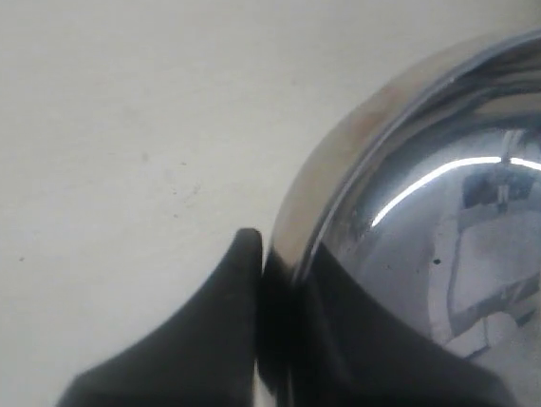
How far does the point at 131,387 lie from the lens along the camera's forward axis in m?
0.057

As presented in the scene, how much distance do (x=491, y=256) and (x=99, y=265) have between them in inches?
6.12

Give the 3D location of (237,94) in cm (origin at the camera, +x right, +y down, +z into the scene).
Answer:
(-1.6, -5.2, 22.0)

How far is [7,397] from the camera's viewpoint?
0.201m

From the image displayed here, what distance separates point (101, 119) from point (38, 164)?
0.103 ft

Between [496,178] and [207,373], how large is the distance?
0.120 m

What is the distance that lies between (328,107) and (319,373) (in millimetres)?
185

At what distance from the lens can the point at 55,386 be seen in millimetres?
206

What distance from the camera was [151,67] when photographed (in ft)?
0.682

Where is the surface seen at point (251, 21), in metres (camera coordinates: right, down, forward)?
(-0.009, -0.087, 0.219)

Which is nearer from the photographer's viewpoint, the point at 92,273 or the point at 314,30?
the point at 92,273

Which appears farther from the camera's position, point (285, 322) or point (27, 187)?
point (27, 187)

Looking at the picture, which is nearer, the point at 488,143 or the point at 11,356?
the point at 488,143

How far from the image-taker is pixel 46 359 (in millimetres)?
204

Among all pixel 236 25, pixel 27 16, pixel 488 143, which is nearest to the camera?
pixel 488 143

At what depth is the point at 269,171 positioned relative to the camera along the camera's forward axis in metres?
0.227

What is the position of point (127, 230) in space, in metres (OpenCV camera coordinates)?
(-0.063, 0.012, 0.209)

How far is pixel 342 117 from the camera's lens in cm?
23.6

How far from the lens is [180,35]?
0.211 metres

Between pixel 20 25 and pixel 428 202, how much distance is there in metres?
0.176

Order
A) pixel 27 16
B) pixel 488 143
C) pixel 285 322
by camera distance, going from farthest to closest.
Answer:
1. pixel 27 16
2. pixel 488 143
3. pixel 285 322

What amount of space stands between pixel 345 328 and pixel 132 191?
15.1 cm

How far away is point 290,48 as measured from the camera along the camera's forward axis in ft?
0.741
